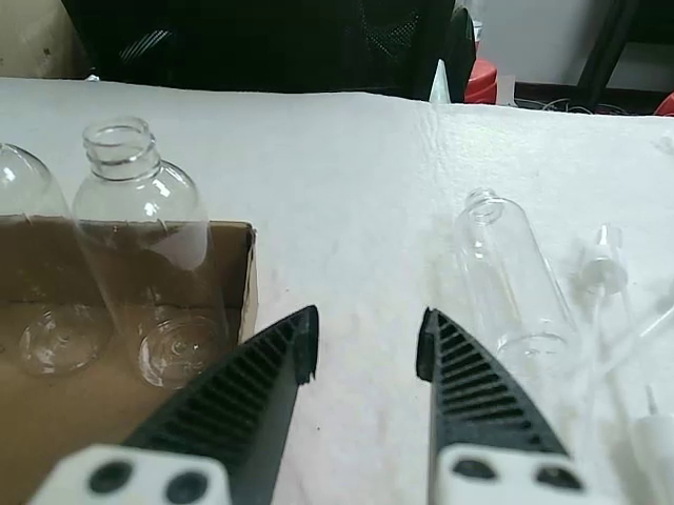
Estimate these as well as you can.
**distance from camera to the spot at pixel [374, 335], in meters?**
0.238 m.

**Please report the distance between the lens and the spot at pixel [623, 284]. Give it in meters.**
Close to 0.277 m.

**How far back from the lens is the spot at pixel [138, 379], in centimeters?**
I'd estimate 21.2 cm.

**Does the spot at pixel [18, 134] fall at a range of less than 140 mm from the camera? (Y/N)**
N

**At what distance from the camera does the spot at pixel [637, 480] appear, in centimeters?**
19.5 cm, roughly.

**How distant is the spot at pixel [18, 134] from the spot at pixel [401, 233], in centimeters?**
Roughly 28.4 cm in a straight line.

